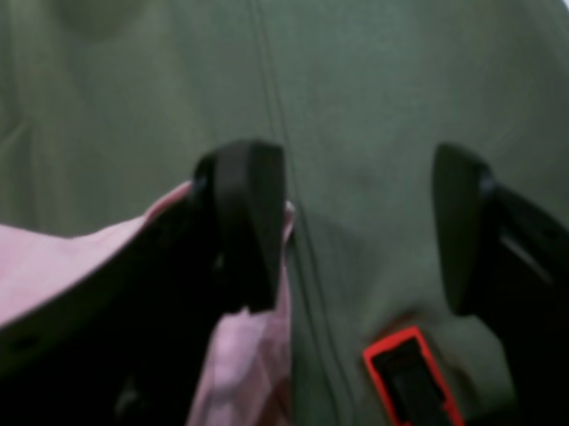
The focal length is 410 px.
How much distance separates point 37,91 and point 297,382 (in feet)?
0.665

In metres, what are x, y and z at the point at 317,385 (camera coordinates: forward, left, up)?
(0.181, -0.015, -0.076)

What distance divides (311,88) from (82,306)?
173mm

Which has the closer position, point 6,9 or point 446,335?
point 446,335

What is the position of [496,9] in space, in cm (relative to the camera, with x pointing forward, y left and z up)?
(20.8, -11.9, 11.6)

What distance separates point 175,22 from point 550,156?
215 mm

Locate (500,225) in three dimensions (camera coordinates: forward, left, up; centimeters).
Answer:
(7.5, -4.3, -0.3)

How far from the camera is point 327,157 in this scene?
0.671 ft

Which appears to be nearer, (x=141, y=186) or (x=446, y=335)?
(x=446, y=335)

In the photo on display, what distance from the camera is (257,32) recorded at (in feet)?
0.746

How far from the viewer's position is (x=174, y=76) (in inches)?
9.00

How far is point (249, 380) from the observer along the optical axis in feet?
0.564

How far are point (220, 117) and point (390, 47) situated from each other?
99mm

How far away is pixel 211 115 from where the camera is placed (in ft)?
0.722

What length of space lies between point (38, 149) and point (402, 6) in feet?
0.684

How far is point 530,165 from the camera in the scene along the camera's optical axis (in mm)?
185

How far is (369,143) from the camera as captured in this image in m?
0.202

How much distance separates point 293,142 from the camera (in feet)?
0.686

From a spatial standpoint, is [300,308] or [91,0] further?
[91,0]

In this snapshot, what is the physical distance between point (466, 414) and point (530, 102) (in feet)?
0.515

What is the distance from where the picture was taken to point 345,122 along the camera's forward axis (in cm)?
20.7
